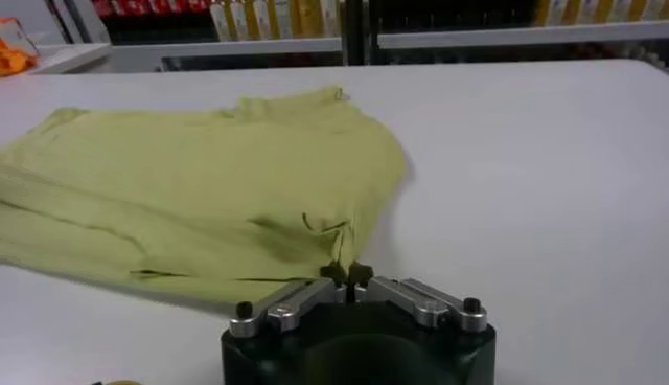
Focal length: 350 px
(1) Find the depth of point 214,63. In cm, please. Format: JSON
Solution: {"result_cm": 138.1}
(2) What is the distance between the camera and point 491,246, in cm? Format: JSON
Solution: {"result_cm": 26.2}
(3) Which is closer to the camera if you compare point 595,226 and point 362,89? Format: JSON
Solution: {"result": "point 595,226"}
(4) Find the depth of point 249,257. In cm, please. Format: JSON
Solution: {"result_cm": 27.0}
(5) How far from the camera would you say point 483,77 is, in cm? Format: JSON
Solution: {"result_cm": 51.8}
